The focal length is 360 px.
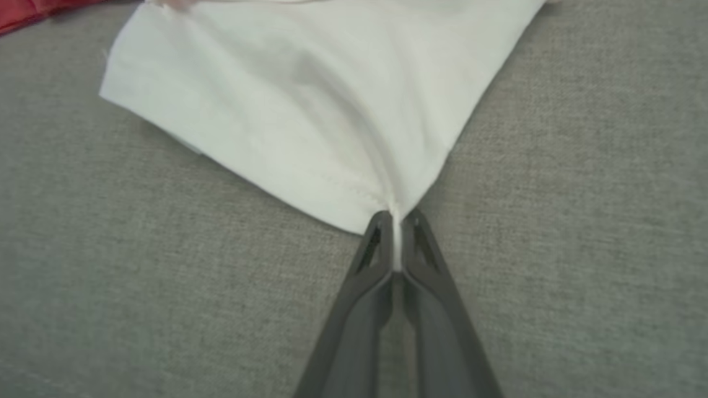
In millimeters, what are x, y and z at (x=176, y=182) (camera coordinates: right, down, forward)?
(-58, -5, 123)

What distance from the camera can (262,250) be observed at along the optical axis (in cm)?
10.8

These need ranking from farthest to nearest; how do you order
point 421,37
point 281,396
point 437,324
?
1. point 421,37
2. point 281,396
3. point 437,324

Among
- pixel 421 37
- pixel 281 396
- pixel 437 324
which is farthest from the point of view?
pixel 421 37

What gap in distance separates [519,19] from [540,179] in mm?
54

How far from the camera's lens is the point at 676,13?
103 mm

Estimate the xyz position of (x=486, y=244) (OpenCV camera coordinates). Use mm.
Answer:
(35, 12, 92)

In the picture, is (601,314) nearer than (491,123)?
Yes

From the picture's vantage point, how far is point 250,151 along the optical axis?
0.116m

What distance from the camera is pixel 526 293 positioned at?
86 mm

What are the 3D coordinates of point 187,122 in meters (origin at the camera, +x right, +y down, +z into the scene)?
(-0.054, -0.025, 0.122)

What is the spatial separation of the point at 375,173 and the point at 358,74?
31mm

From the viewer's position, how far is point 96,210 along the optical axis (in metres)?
0.129

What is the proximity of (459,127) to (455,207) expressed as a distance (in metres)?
0.025

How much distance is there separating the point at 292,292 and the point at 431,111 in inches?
2.61

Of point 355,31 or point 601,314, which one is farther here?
point 355,31

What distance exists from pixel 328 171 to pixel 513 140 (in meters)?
0.055

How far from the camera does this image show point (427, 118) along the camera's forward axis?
10.5 cm

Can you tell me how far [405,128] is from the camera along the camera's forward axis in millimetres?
103

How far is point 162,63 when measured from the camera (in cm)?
12.7

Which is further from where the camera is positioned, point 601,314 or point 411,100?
point 411,100

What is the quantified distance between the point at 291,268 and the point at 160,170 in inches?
2.40

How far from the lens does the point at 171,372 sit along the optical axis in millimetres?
103
